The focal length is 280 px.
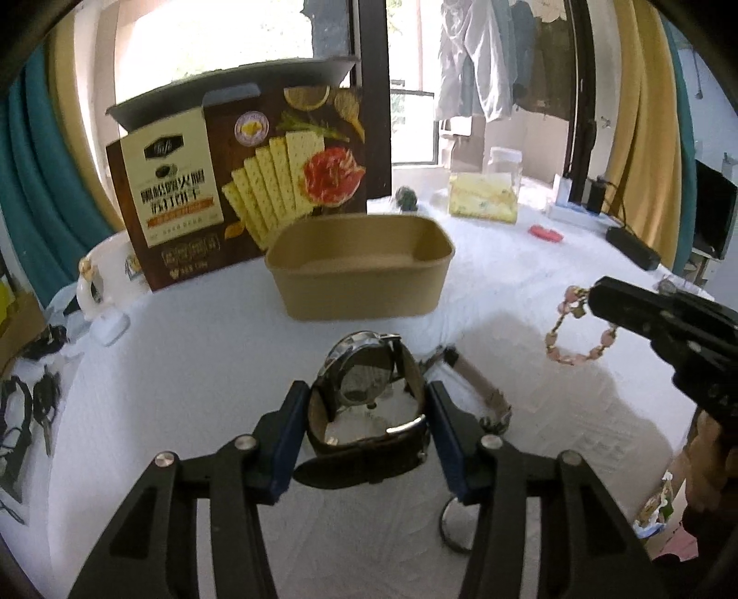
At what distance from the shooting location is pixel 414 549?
0.11m

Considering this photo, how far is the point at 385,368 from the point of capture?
134 mm

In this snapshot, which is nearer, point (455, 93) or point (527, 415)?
point (527, 415)

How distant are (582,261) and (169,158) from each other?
557 millimetres

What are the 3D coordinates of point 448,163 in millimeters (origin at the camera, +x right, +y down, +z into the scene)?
(670, -1210, 1975)

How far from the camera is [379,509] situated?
0.13m

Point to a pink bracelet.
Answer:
(577, 332)

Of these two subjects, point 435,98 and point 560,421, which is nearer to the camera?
point 560,421

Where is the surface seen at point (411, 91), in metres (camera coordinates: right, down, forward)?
(0.369, -1.769, 1.704)

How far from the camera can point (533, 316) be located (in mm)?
243

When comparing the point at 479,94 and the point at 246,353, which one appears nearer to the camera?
the point at 246,353

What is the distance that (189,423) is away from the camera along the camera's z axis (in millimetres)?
168

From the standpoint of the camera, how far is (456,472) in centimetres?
7.4

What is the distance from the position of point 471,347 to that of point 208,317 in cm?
25.4

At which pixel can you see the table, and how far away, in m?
(185, 369), 0.208 m

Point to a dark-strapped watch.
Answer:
(367, 406)

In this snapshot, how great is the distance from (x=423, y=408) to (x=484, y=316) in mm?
168

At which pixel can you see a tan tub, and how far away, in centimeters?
(362, 277), 21.6 centimeters

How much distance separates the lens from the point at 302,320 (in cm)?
25.3

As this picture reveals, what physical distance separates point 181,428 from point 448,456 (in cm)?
18.5

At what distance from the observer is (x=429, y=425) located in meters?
0.10

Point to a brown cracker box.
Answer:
[240,184]
